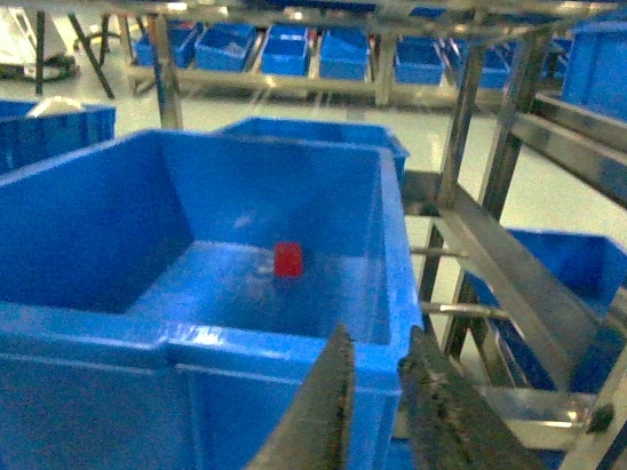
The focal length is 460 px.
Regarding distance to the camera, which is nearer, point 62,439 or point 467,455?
point 467,455

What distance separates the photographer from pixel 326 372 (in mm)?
80

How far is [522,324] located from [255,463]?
0.602 m

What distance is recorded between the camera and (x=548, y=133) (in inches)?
30.68

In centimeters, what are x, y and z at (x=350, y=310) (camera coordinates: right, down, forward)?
(4.6, 9.3, 56.1)

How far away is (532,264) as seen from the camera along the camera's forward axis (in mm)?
636

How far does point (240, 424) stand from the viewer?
23.2cm

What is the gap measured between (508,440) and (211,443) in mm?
206

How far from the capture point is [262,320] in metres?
0.543

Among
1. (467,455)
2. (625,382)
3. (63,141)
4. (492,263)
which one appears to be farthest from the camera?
(63,141)

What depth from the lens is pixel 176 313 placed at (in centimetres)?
54.5

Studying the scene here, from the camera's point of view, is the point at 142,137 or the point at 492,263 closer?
the point at 142,137

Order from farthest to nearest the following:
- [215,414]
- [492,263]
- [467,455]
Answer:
[492,263]
[215,414]
[467,455]

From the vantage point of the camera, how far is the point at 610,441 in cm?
42.4

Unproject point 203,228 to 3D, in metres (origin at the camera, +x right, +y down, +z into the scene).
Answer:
(-0.167, -0.011, 0.710)

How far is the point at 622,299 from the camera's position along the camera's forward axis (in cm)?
37.5

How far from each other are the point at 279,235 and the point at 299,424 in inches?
24.63

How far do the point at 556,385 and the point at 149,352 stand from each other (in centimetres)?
45.1

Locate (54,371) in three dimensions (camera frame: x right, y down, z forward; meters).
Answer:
(-0.124, 0.066, 0.226)

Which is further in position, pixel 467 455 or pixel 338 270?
pixel 338 270

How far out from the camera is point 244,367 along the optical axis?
202 millimetres

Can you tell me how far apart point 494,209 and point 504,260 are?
0.341 meters

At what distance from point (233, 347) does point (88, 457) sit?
12.3 cm
